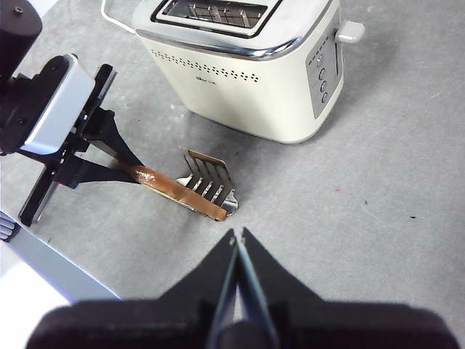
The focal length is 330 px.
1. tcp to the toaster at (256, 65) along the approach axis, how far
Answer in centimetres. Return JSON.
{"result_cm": 25.1}
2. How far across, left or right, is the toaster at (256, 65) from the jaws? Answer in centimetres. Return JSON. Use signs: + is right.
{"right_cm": 1.8}
